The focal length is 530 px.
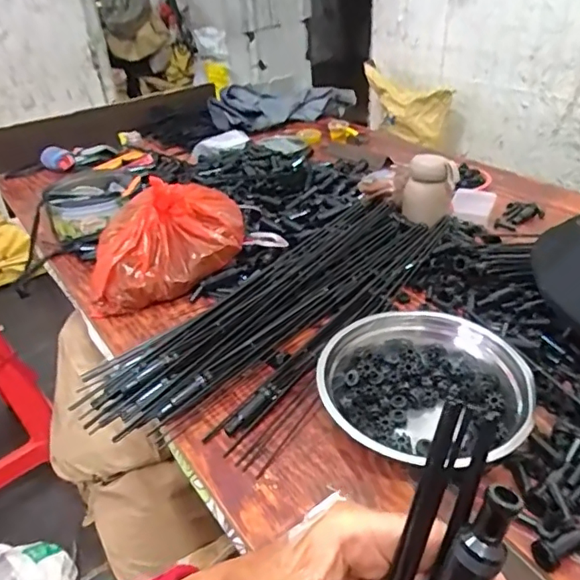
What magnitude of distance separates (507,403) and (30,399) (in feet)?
3.900

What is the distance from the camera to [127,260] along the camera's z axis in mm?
811

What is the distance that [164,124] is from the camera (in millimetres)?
1529

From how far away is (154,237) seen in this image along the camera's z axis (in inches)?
32.17

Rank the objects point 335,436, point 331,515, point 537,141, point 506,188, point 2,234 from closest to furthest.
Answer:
point 331,515 → point 335,436 → point 506,188 → point 537,141 → point 2,234

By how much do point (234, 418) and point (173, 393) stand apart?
0.283ft

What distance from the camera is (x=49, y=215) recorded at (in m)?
0.988

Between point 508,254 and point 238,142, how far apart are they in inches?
31.17

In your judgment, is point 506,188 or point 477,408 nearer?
point 477,408

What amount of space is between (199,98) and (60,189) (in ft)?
2.129

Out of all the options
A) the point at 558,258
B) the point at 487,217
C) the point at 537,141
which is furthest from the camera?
the point at 537,141

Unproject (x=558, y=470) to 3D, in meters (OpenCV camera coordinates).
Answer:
(0.262, 0.176, 0.513)

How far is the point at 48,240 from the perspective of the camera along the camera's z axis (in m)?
1.030

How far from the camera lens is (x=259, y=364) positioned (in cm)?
66.2

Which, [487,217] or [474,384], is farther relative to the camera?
[487,217]

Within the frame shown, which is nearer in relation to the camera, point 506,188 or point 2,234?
point 506,188

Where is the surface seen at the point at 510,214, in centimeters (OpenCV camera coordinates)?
(41.3, -14.1, 98.4)

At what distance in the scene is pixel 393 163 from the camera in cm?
123.8

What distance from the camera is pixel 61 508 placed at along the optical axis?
1399mm

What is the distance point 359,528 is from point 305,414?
0.364 metres

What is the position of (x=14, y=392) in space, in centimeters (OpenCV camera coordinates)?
(-69.0, 25.7, 131.6)

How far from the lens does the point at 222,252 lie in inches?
32.23

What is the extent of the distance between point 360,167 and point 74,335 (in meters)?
0.739
